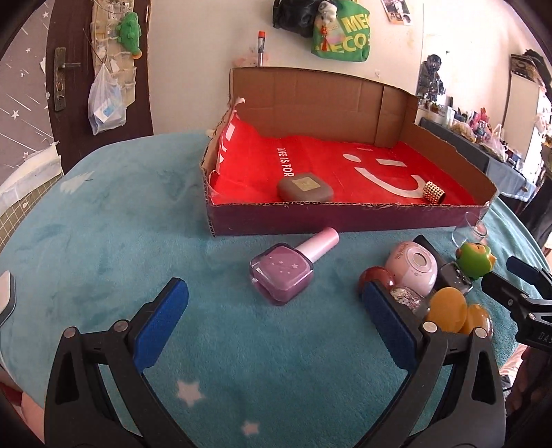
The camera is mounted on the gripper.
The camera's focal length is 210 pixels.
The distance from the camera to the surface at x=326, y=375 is 9.5 cm.
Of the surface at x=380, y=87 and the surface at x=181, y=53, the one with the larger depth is the surface at x=181, y=53.
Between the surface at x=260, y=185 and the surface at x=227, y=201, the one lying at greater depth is the surface at x=260, y=185.
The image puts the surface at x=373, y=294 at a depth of 9.5 cm.
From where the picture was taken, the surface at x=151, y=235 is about 17.4 cm away.
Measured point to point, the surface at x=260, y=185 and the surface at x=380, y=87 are 32.3 cm apart.
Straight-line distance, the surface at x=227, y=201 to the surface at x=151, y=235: 8.8 cm.
